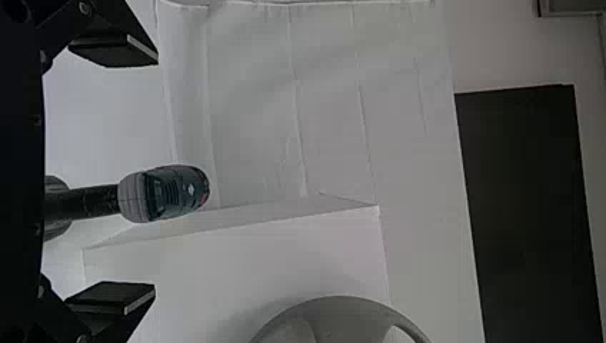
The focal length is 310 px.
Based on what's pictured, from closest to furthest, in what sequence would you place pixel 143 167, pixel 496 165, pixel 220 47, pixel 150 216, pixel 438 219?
pixel 150 216, pixel 143 167, pixel 220 47, pixel 438 219, pixel 496 165

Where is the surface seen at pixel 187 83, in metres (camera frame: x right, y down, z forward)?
(-0.357, -0.282, 0.961)

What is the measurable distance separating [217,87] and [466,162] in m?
0.94

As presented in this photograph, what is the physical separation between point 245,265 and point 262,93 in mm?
711

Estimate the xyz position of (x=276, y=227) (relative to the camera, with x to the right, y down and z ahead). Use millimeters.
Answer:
(-36, 76, 433)

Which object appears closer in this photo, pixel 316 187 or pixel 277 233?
pixel 277 233

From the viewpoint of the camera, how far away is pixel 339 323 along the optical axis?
1.214 ft

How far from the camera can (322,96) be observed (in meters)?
1.05

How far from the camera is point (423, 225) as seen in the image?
3.601 feet

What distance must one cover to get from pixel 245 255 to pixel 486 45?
1336 millimetres

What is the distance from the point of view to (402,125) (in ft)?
3.62

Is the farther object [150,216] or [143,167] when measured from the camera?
[143,167]

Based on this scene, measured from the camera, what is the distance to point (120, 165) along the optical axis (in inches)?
21.48

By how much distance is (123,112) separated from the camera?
1.948 ft

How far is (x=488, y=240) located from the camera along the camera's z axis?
3.852ft

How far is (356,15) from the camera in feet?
3.56

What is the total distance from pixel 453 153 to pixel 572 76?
0.71 m

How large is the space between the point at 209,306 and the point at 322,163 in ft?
2.28

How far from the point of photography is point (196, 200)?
0.30 metres

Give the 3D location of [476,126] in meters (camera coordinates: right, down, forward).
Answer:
(0.675, -0.183, 1.186)

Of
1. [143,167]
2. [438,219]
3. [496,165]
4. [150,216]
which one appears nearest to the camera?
[150,216]

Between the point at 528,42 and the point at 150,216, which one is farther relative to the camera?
the point at 528,42

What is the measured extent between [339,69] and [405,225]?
0.59 meters
